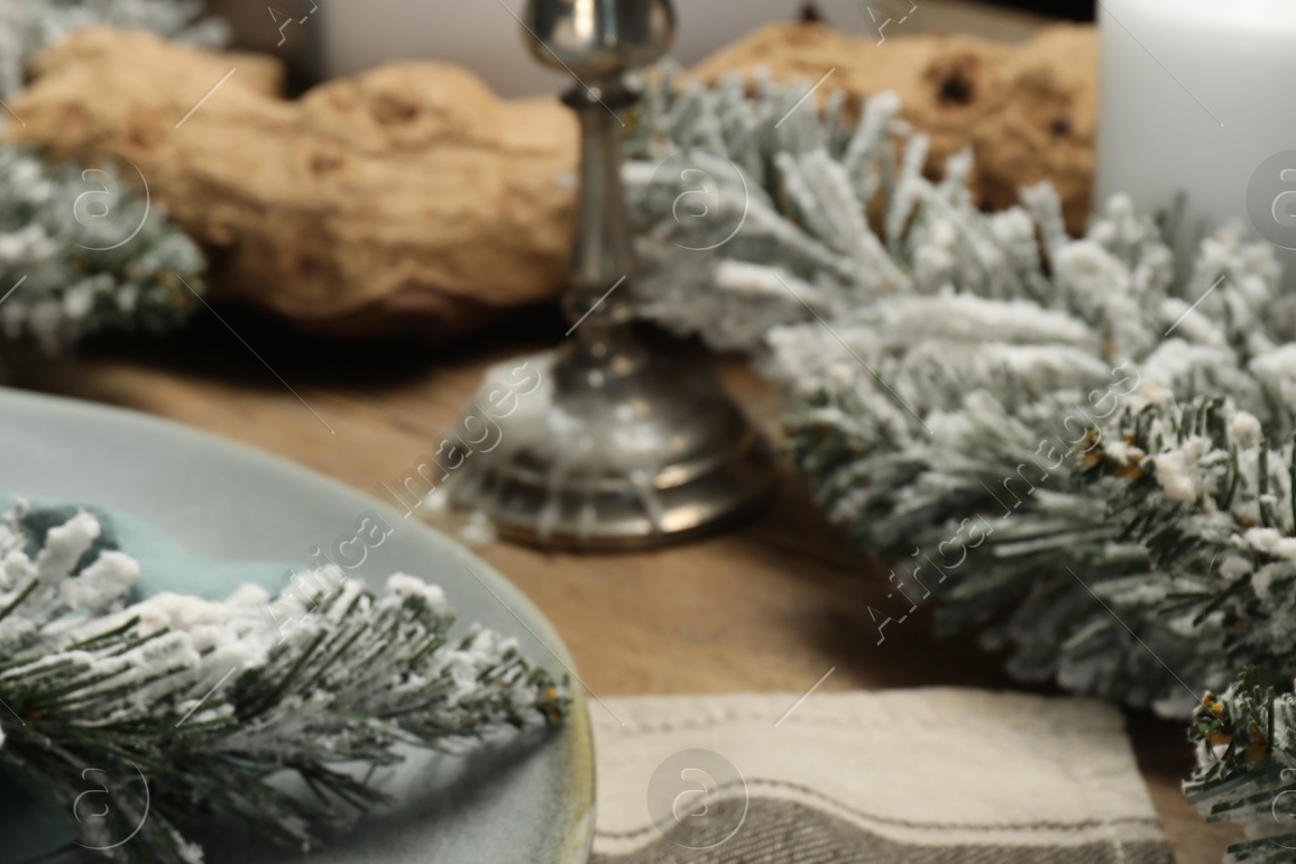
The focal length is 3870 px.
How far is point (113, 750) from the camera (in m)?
0.683
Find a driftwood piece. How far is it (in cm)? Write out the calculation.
Location: (481, 161)
Edge pixels: (21, 137), (1095, 112)
Apparent span = √((1095 − 21)² + (137 − 112)²) = 1074 px
Actual span ≈ 25.7 cm
Depth = focal length × actual span / apparent span = 3870 × 25.7 / 1074 = 92.6 cm
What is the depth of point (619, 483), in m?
0.851
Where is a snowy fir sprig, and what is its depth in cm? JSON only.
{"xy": [129, 681], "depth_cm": 68.4}
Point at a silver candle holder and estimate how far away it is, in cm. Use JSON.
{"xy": [608, 374], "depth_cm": 87.0}
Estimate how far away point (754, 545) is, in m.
0.854
